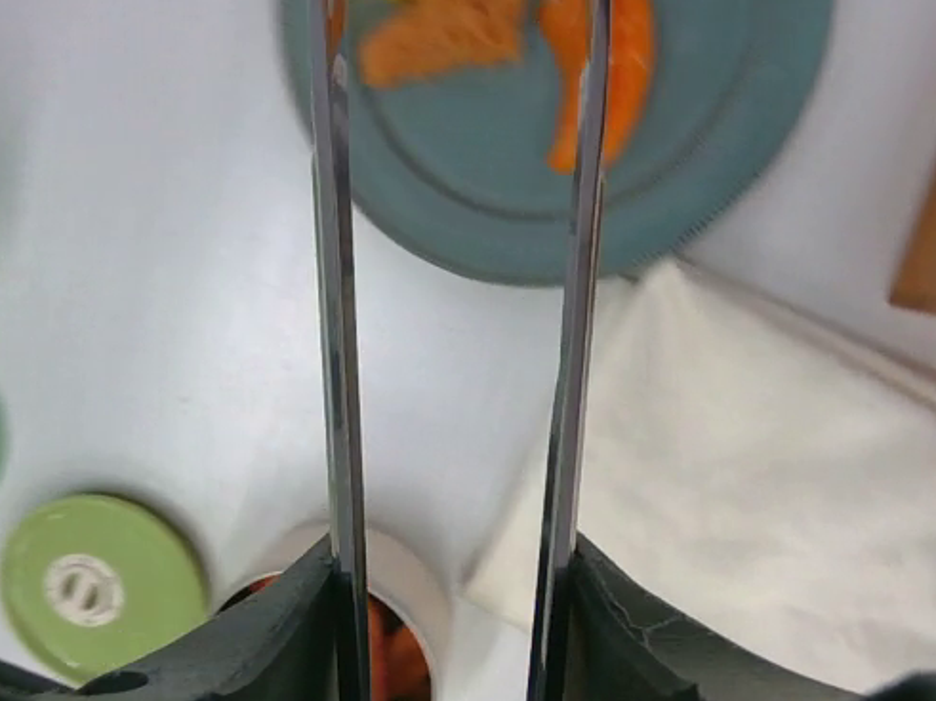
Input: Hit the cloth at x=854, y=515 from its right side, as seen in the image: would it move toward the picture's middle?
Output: yes
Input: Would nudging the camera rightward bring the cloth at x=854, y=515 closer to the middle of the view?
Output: yes
